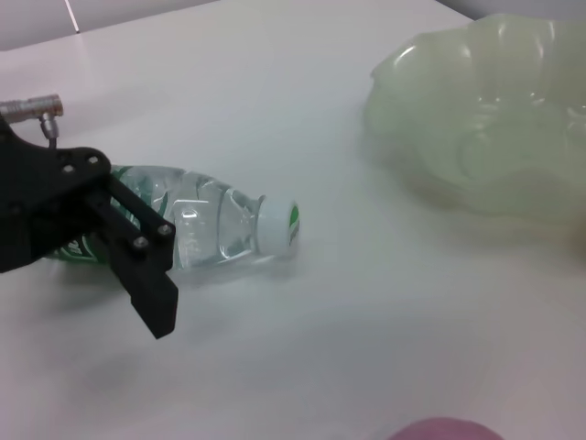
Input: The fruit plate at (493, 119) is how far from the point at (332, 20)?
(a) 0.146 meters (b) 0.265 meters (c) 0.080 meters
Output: (b)
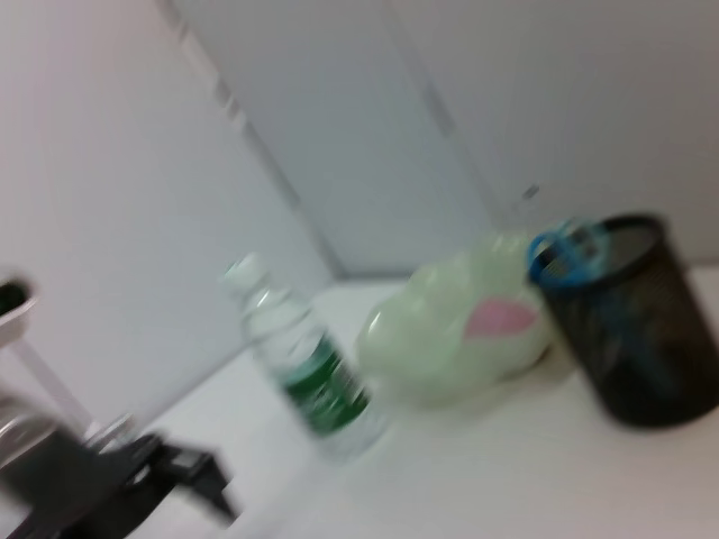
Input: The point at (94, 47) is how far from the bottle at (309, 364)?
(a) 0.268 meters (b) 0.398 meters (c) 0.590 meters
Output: (c)
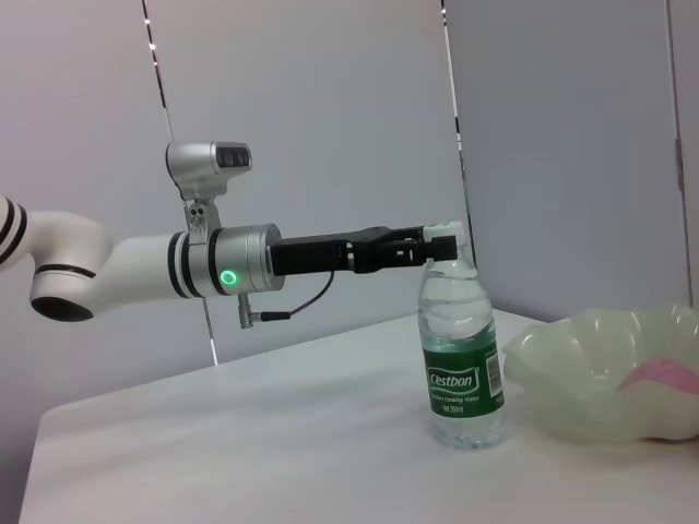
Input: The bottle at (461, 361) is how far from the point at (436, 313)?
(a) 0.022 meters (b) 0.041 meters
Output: (b)
